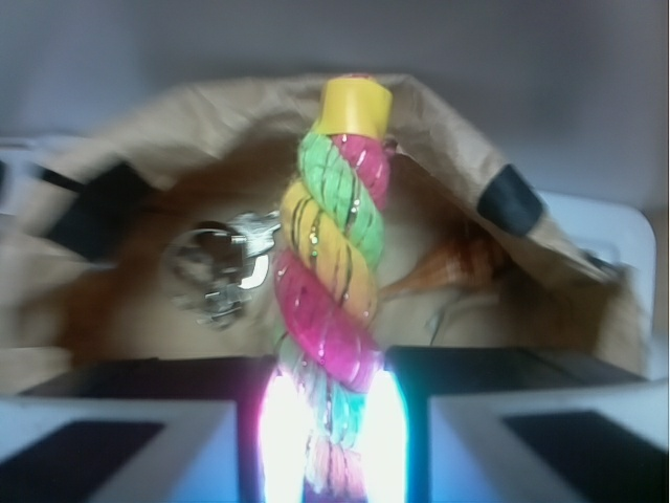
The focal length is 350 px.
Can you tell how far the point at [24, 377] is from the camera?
Roughly 11.3 cm
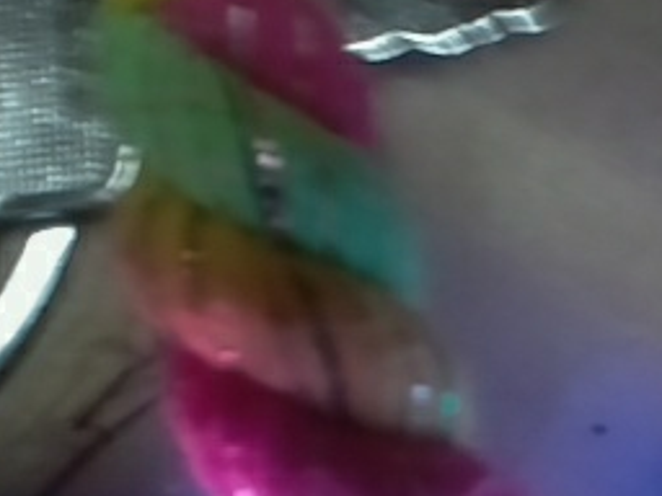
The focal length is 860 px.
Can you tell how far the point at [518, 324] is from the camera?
Roughly 8.4 cm
